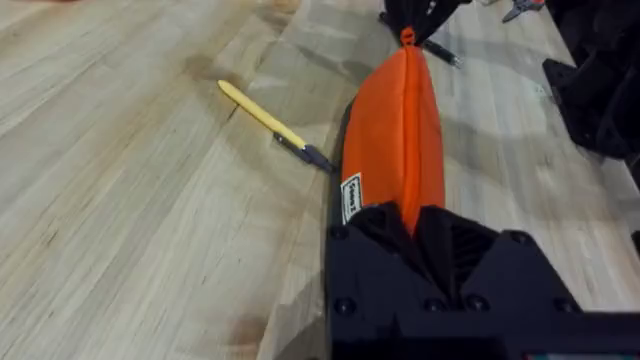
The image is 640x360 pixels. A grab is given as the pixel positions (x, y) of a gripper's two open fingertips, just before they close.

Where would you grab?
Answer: [[259, 134], [282, 120]]

